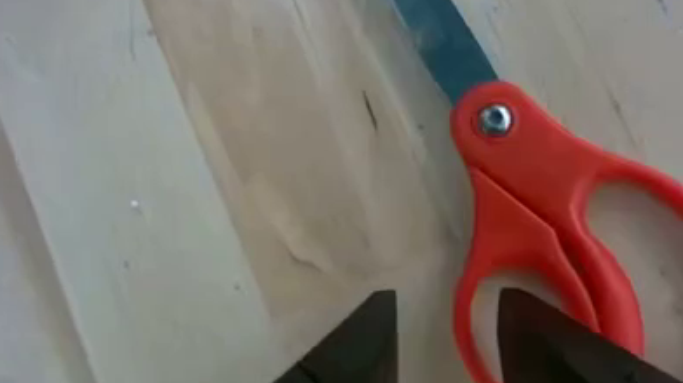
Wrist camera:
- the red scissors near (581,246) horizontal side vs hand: Right
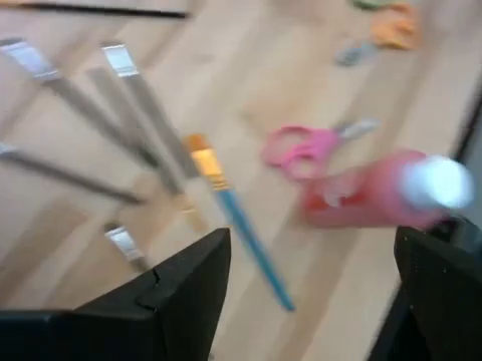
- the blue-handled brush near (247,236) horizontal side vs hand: Left
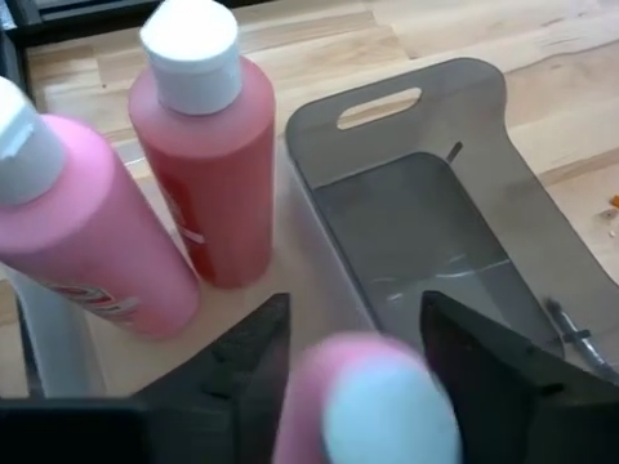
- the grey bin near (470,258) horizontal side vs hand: Right
